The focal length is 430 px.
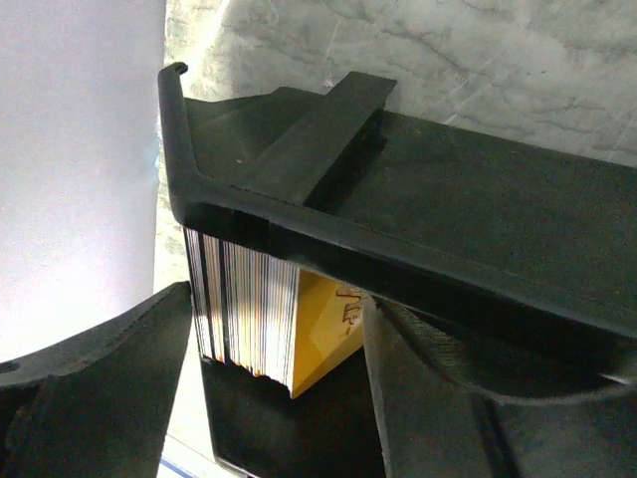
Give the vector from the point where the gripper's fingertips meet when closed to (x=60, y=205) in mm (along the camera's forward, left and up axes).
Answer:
(37, 101, 33)

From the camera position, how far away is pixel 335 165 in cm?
9.9

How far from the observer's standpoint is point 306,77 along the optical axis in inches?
5.45

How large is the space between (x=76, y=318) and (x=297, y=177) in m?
0.213

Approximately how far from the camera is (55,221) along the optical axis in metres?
0.186

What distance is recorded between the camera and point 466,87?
4.85 inches

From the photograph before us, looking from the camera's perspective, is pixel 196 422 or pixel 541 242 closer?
pixel 541 242

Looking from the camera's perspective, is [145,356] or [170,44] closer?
[145,356]

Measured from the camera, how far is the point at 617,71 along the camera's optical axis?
109 millimetres

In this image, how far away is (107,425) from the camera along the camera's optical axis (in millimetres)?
79

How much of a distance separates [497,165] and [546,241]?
1.17 inches

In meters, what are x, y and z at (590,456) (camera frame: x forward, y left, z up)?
(0.041, -0.025, -0.020)

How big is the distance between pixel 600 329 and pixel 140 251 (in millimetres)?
263

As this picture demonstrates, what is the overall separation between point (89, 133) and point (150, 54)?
47 mm

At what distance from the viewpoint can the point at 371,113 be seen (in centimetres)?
11.8

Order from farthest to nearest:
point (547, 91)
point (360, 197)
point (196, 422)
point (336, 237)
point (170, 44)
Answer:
point (196, 422), point (170, 44), point (547, 91), point (360, 197), point (336, 237)

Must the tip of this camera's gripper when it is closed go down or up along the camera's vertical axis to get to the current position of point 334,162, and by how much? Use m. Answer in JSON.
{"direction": "up", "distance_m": 0.036}

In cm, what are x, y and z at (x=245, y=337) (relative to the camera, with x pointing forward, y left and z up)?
(13.7, 2.4, -3.1)

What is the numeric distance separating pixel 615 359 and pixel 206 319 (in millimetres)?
108

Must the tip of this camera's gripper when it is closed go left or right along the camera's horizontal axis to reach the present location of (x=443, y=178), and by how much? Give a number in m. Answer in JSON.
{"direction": "right", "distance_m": 0.046}

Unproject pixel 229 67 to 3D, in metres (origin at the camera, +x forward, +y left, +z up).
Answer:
(0.146, 0.031, 0.059)

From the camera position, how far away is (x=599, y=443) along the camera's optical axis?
4.0 centimetres

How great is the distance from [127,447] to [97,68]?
0.148m

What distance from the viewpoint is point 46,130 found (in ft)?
0.520

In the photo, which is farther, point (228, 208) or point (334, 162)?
point (334, 162)

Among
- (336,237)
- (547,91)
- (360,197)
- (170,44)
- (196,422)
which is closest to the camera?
(336,237)

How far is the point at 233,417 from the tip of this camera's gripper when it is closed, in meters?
0.051
